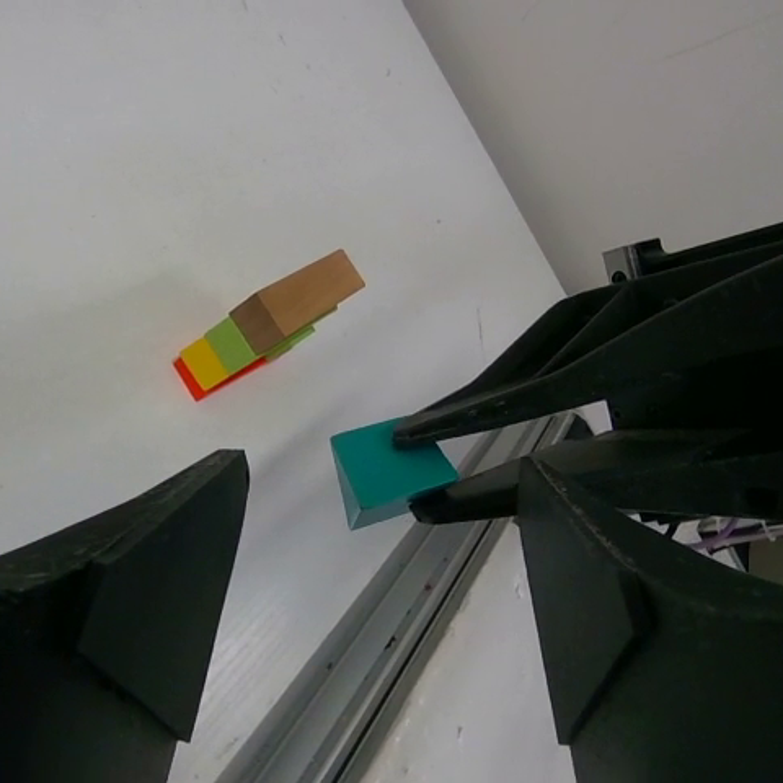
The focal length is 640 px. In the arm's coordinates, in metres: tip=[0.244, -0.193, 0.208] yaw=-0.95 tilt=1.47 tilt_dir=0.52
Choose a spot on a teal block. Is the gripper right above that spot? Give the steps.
Teal block: at (379, 473)
Going straight down, the gripper lands at: (54, 604)
Offset right in the picture ≈ 0.012 m
Offset up in the picture ≈ 0.007 m
Picture right, in the arm's axes = (cos(yaw), sin(yaw)) = (cos(-0.95), sin(-0.95)) = (0.582, -0.813)
Picture up, in the arm's axes = (-sin(yaw), cos(yaw)) = (0.813, 0.582)
Move = offset right × picture right + offset up × picture up = 0.012 × (0.582, -0.813) + 0.007 × (0.813, 0.582) = (0.013, -0.006) m
New position = tip + move = (0.244, -0.193) + (0.013, -0.006) = (0.257, -0.199) m
Distance to move = √(0.013² + (-0.006)²) = 0.014 m
Lined up (within 0.02 m)? 0.014 < 0.02, so yes
